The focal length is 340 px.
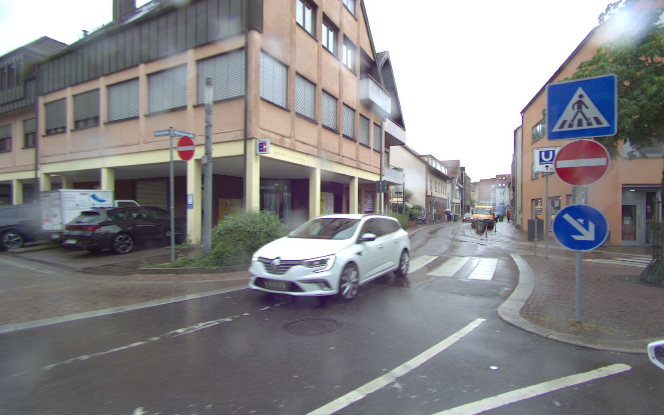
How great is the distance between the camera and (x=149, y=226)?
1158 cm

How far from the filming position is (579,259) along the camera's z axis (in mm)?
10532

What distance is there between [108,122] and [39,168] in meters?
6.21

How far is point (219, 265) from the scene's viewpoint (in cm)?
819

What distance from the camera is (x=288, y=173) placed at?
17.7m

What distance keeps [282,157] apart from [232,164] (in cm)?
307

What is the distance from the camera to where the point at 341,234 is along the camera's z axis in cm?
599

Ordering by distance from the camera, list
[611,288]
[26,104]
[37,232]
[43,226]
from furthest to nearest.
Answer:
1. [26,104]
2. [37,232]
3. [43,226]
4. [611,288]

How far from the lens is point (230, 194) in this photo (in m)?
18.1

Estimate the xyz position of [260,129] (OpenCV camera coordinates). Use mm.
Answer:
(-2393, -2508, 11094)

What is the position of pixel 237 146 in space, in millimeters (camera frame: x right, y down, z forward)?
(-3133, -1991, 11028)

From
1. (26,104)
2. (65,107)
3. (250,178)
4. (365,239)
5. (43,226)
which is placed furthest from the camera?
(26,104)

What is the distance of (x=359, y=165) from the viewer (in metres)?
18.4

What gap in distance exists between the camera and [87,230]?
10171 mm

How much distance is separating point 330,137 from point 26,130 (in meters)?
18.8

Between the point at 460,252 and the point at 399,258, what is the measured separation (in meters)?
5.53

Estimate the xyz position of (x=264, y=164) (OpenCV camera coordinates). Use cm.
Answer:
(-287, -181, 1404)

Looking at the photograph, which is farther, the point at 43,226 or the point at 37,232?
the point at 37,232

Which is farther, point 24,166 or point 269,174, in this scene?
point 24,166

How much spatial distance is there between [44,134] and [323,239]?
18.4 m

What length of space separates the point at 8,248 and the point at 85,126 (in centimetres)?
582

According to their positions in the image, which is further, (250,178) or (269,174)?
(269,174)

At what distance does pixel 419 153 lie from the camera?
153 ft
